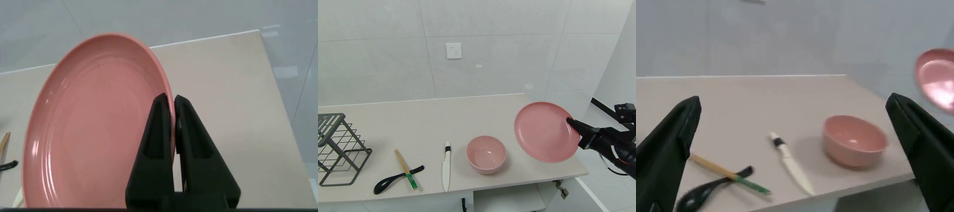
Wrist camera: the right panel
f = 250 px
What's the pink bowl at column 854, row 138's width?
12.6 centimeters.

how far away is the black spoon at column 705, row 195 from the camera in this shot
40.3 centimeters.

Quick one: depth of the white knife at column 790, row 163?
52.5 centimeters.

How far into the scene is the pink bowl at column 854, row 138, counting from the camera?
61.9 centimeters.

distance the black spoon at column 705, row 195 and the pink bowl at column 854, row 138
38.6 centimeters.

